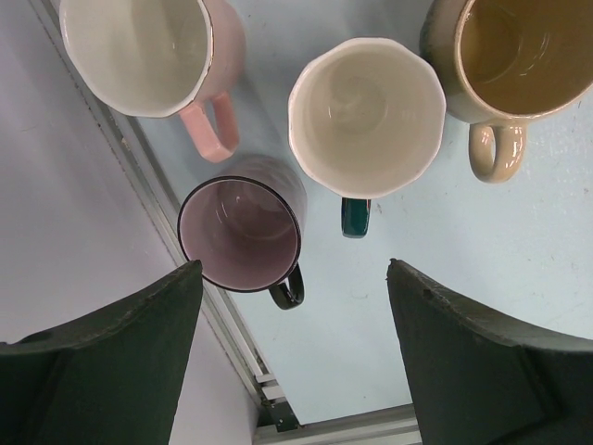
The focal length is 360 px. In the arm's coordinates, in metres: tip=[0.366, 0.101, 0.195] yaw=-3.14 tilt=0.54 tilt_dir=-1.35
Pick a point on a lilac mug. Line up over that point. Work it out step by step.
Lilac mug: at (242, 218)
Spot straight below the gripper: (324, 174)
Error right in the picture ≈ -0.075 m
Error up in the picture ≈ -0.041 m
Picture right, in the arm's axes = (cos(yaw), sin(yaw)) = (cos(-3.14), sin(-3.14)) = (-1.000, -0.002)
Picture up, in the arm's axes = (-sin(yaw), cos(yaw)) = (0.002, -1.000)
Move = error right · picture right + error up · picture up = -0.075 · (-1.000, -0.002) + (-0.041) · (0.002, -1.000) = (0.075, 0.041) m
Goal = tip + move = (0.366, 0.101) + (0.075, 0.041) = (0.441, 0.142) m
Distance to move = √(0.075² + 0.041²) = 0.085 m
Lined up already (within 0.02 m)? 0.085 ≥ 0.02, so no
